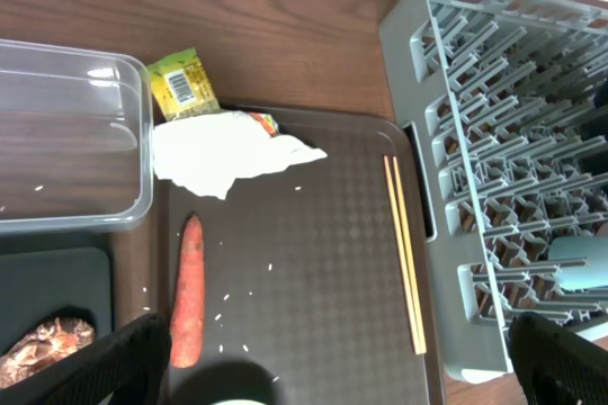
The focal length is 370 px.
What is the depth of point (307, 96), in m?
0.45
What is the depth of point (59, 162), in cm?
32.8
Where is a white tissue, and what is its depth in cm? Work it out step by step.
Position in the image: (215, 147)
Edge pixels: (231, 111), (242, 178)
Span in the image = sqrt((242 - 231)^2 + (178 - 111)^2) = 68 px
Real span ≈ 6.7 cm
Depth = focal length * real span / span in the image = 370 * 6.7 / 68 = 36.5 cm
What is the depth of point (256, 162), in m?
0.38
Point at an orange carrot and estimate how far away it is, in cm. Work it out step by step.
Position in the image: (187, 316)
Edge pixels: (184, 367), (194, 216)
Span in the image = sqrt((194 - 184)^2 + (367 - 216)^2) = 151 px
Real span ≈ 13.5 cm
Depth = focal length * real span / span in the image = 370 * 13.5 / 151 = 33.1 cm
